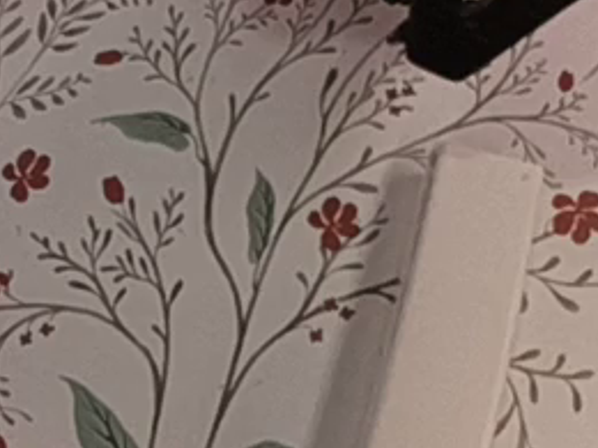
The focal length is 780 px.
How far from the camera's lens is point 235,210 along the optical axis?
0.745 feet

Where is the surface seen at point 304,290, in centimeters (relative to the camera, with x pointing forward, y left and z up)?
(21.7, -0.2, -1.8)

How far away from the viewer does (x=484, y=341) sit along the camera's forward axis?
184 mm

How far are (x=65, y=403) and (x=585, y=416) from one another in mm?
143

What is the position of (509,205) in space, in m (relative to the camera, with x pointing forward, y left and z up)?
(0.198, -0.054, 0.005)

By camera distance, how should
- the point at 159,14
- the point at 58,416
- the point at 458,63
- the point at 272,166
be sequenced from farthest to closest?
1. the point at 159,14
2. the point at 272,166
3. the point at 58,416
4. the point at 458,63

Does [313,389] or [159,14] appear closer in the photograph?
[313,389]

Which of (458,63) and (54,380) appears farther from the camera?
(54,380)

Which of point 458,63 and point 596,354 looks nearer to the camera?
point 458,63

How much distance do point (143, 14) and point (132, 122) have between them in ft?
0.14

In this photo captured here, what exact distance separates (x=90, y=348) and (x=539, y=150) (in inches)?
5.75

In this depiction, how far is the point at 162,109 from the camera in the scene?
24.1 centimetres

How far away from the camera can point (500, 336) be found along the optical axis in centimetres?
18.4

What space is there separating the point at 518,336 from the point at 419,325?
0.04 metres

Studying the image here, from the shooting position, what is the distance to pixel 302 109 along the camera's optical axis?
241mm

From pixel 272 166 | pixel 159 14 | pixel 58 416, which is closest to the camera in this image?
pixel 58 416

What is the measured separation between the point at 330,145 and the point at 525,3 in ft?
0.29

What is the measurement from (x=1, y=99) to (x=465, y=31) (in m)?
0.16

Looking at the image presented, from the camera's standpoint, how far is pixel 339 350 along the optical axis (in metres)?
0.21

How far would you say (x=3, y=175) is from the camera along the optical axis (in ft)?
0.76

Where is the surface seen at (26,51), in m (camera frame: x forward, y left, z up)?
(0.252, 0.092, 0.059)

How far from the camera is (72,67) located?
24.8 centimetres

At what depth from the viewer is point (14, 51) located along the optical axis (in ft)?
0.83
